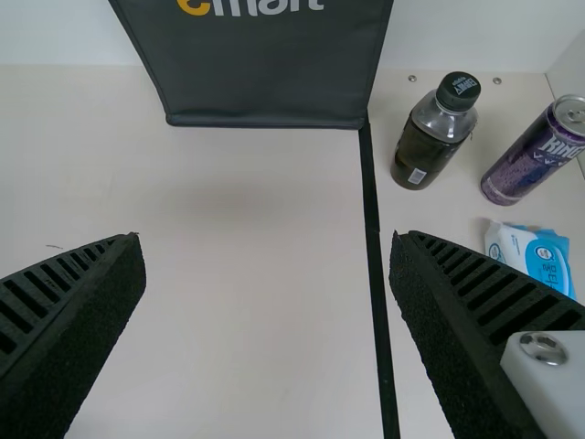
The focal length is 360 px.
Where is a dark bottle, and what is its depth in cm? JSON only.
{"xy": [434, 133], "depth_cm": 40.2}
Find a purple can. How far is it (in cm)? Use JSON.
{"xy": [539, 151], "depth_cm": 39.7}
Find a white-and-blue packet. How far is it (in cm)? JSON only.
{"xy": [532, 258], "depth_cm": 42.1}
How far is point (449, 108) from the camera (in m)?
0.380
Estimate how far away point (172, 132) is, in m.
0.541
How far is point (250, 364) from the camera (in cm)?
40.5
